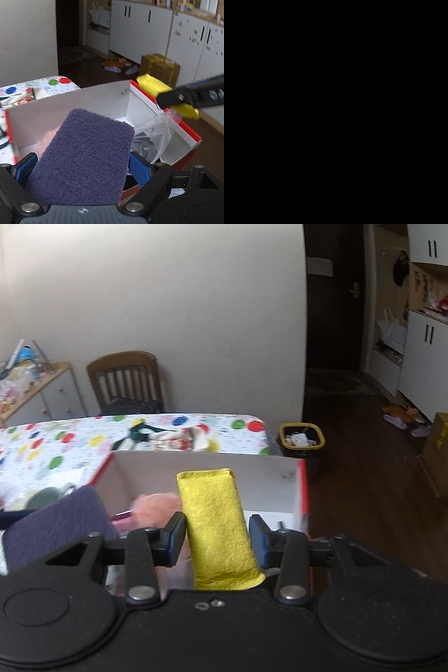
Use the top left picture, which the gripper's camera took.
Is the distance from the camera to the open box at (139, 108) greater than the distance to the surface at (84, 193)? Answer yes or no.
Yes
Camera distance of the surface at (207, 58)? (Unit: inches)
Approx. 57.0 in
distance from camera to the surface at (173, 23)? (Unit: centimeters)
Approx. 156.9 cm
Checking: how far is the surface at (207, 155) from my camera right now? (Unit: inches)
Approx. 51.7 in
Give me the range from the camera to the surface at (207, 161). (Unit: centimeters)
Approx. 126.3 cm
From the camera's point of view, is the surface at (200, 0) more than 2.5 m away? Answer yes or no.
No
